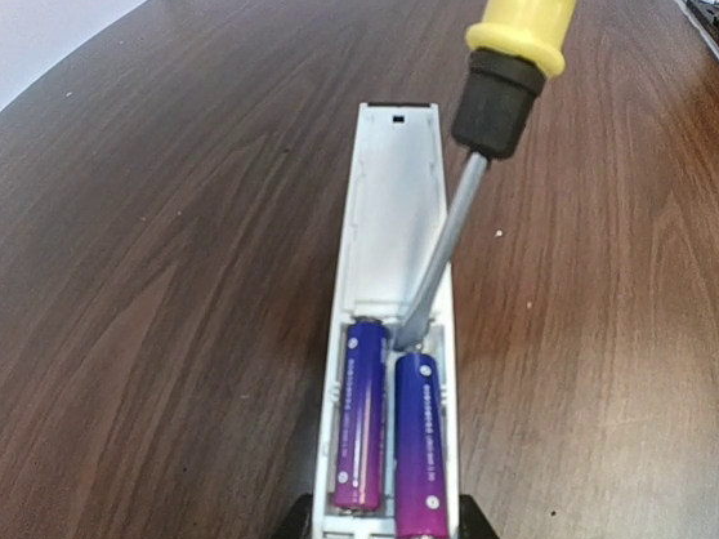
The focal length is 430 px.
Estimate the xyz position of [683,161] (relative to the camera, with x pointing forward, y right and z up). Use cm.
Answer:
(15.8, 14.9, 5.2)

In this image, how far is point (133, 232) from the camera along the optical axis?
17.6 centimetres

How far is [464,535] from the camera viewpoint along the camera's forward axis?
0.230 ft

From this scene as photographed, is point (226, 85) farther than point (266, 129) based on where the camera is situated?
Yes

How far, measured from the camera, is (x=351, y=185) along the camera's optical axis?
13.0 cm

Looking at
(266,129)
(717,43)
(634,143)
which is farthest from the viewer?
(717,43)

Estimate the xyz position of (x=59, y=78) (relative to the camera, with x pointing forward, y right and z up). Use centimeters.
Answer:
(37.4, -33.3, 21.5)

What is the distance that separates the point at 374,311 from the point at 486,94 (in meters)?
0.056

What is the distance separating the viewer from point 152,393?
126mm

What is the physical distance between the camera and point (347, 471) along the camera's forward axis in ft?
0.264

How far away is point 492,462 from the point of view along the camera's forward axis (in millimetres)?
100

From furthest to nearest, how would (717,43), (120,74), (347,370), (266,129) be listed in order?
(120,74) > (717,43) > (266,129) > (347,370)

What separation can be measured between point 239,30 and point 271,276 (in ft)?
0.917

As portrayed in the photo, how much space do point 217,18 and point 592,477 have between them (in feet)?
1.480

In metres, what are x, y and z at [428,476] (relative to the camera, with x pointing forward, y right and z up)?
(0.074, 0.013, -0.038)

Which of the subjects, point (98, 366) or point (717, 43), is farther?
point (717, 43)

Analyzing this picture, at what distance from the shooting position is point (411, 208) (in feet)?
0.399

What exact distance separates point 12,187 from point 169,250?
189 millimetres

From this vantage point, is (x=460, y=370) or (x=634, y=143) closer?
(x=460, y=370)

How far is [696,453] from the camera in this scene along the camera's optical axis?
0.288 ft

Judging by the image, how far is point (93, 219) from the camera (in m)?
0.189

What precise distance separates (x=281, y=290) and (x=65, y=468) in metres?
0.098

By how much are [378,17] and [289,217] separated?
8.58 inches
